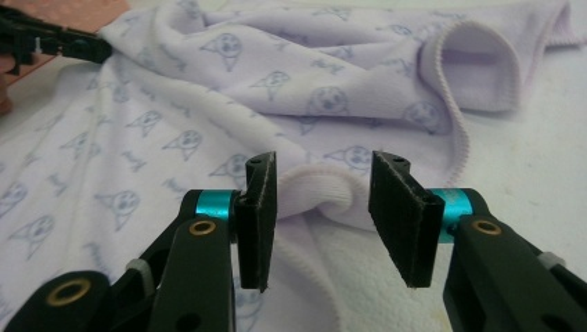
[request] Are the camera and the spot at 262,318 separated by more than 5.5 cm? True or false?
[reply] true
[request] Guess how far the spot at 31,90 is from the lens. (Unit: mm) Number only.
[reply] 323
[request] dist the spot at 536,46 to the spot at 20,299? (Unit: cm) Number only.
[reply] 35.1
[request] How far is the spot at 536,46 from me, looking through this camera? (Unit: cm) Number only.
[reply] 19.8
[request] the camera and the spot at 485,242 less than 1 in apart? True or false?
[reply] false
